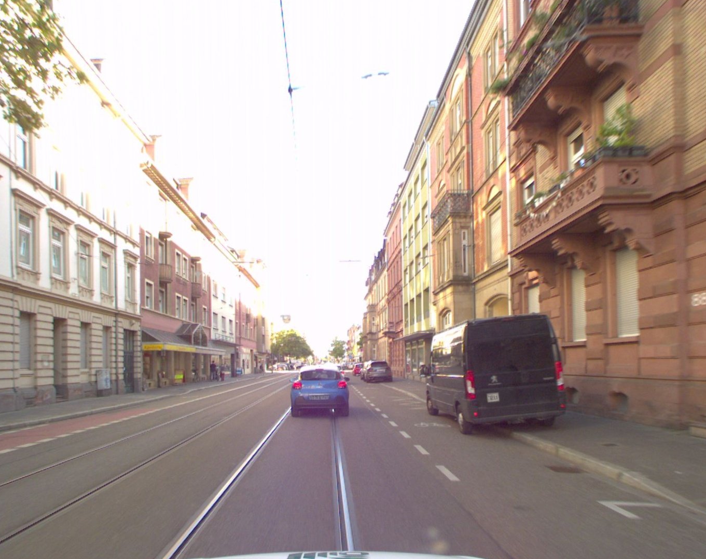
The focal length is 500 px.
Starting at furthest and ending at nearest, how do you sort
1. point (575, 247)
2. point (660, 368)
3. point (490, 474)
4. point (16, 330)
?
point (16, 330)
point (575, 247)
point (660, 368)
point (490, 474)

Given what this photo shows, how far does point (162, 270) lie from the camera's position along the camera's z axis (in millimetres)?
33831

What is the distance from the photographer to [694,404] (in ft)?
31.2

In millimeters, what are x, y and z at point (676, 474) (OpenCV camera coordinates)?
(4104, 2473, 6412)

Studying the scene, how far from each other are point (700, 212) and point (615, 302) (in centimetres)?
313

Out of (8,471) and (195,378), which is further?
(195,378)

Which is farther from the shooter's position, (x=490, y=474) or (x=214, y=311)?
(x=214, y=311)

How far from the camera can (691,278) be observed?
32.7 feet

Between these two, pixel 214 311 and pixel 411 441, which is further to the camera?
pixel 214 311

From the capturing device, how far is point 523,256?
1531 centimetres

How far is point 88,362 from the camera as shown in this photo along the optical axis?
22.6 metres

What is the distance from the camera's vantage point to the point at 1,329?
52.8 feet

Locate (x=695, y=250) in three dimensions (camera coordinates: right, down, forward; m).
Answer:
(6.25, -0.44, 9.91)

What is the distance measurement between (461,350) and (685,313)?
416 centimetres

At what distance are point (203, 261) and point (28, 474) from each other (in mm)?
40001

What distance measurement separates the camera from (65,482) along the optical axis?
6.02 meters

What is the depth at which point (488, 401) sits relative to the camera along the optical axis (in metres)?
10.5

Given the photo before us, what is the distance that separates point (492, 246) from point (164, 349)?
749 inches

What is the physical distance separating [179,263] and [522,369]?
107 ft

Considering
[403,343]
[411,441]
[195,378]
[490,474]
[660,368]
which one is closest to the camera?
[490,474]

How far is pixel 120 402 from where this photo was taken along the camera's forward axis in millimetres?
20044

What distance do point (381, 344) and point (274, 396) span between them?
42.6 meters

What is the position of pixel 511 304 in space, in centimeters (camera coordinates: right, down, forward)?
(573, 100, 1901)
